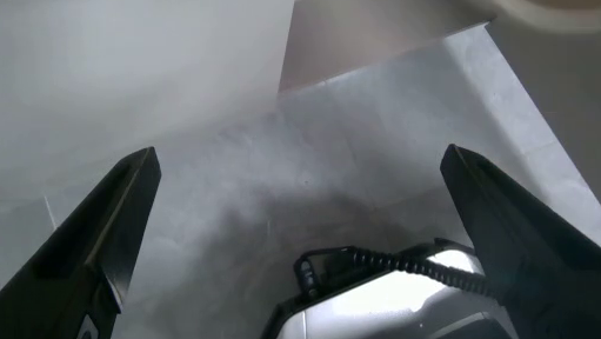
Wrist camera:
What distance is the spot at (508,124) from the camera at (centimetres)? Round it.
76 cm.

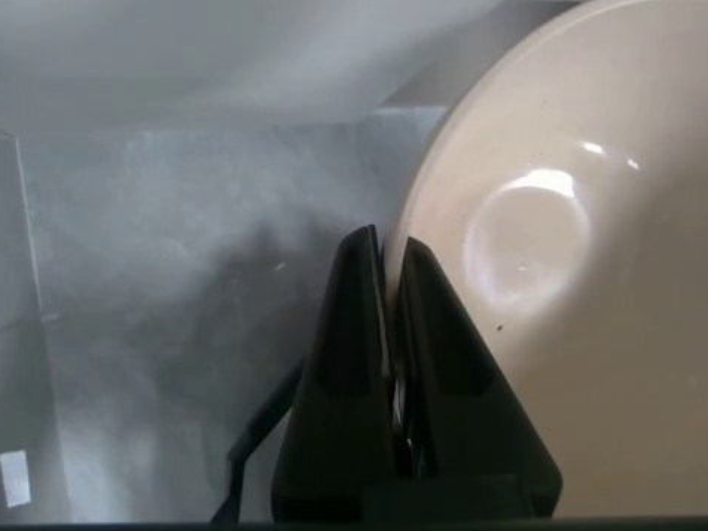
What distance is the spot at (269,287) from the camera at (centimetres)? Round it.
70 cm.

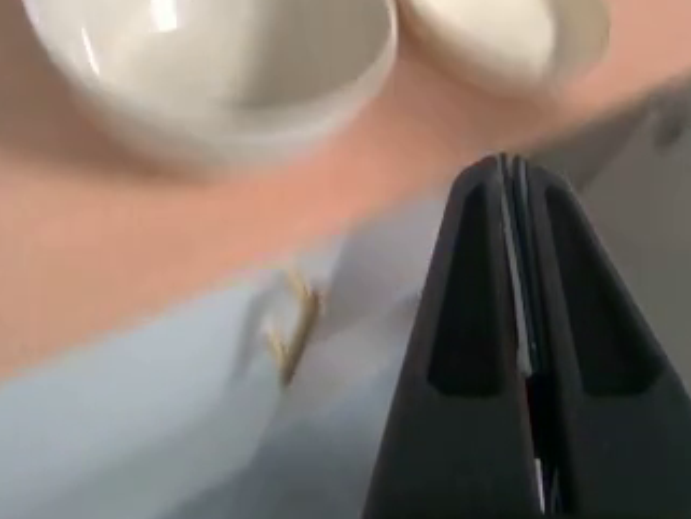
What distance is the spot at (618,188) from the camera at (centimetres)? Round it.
74 cm.

